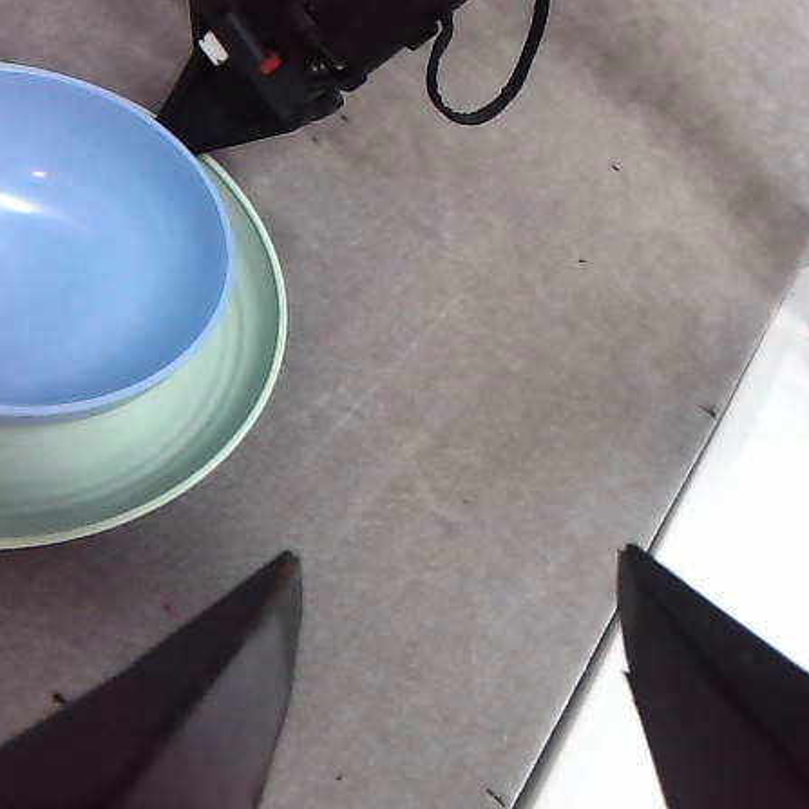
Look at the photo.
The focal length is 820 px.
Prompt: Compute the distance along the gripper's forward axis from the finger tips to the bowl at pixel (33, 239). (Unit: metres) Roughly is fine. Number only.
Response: 0.20

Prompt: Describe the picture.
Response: A blue bowl sits on a pale green dish on a gray surface, with a black robot gripper touching near its rim and another gripper's two dark fingers in the foreground.

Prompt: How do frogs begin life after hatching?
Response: They begin life as tadpoles.

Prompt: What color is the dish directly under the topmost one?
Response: Green

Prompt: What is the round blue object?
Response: It is a bowl.

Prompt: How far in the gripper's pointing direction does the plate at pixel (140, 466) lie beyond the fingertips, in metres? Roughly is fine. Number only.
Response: 0.16

